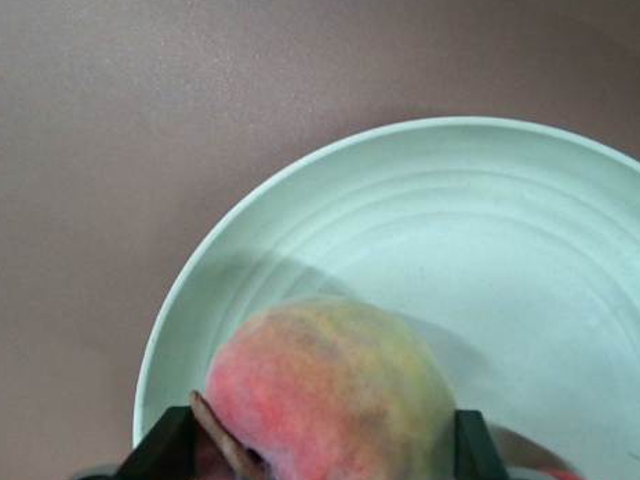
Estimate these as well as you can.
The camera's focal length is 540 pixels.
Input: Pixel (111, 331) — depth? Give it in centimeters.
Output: Estimated at 21.8 cm.
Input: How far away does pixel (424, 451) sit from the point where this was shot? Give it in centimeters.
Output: I'd estimate 12.5 cm.
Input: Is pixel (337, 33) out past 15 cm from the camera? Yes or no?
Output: yes
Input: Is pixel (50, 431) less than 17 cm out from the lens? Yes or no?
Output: no
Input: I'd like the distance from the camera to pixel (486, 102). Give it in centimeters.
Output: Depth: 19.3 cm.
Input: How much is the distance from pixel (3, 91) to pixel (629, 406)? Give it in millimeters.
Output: roughly 269 mm
